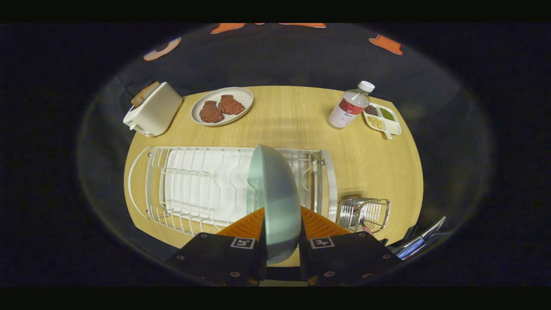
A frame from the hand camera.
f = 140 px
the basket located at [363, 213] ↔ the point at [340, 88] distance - 461 mm
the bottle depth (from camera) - 246 mm
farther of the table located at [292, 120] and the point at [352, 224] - the table located at [292, 120]
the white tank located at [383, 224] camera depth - white tank not found
